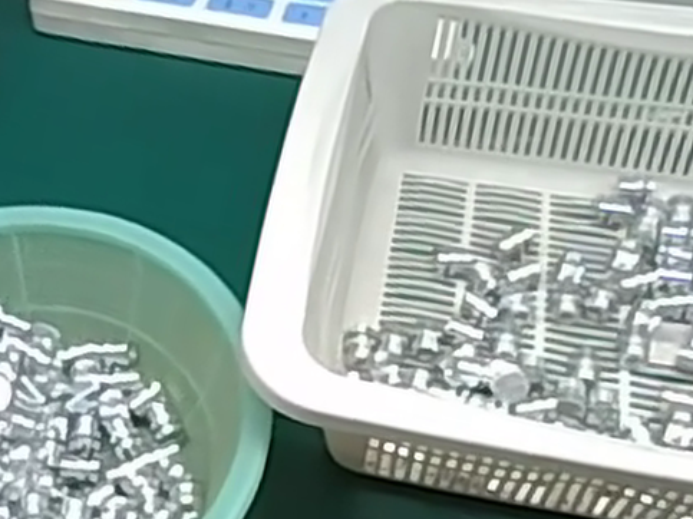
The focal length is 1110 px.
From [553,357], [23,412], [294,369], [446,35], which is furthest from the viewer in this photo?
[446,35]

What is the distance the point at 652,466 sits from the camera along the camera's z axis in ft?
1.411

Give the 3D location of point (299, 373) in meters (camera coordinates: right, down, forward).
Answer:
(-0.016, 0.039, 0.380)

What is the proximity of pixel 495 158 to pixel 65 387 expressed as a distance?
245 mm

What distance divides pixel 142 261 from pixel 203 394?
0.060 meters

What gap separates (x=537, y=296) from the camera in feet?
1.641

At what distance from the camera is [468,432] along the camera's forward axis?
0.420m

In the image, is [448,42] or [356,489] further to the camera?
[448,42]

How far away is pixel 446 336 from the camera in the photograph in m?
0.475

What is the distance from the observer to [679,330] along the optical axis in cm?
49.0

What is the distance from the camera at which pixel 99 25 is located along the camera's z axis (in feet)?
1.999

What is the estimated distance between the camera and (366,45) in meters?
0.495

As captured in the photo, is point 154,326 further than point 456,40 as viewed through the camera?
No

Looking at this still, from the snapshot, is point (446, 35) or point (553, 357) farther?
point (446, 35)

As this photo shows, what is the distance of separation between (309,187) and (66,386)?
0.423 feet

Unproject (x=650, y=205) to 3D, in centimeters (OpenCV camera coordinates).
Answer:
(14.0, -2.5, 54.0)

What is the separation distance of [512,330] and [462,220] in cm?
7.5

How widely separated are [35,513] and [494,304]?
216mm

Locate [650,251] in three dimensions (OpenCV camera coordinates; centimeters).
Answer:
(13.5, -0.3, 51.8)

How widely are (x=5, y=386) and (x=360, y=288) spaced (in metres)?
0.161

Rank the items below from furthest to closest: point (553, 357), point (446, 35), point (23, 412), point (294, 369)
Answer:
point (446, 35) → point (553, 357) → point (23, 412) → point (294, 369)

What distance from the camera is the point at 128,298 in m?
0.456

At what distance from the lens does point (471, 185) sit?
55.4 centimetres
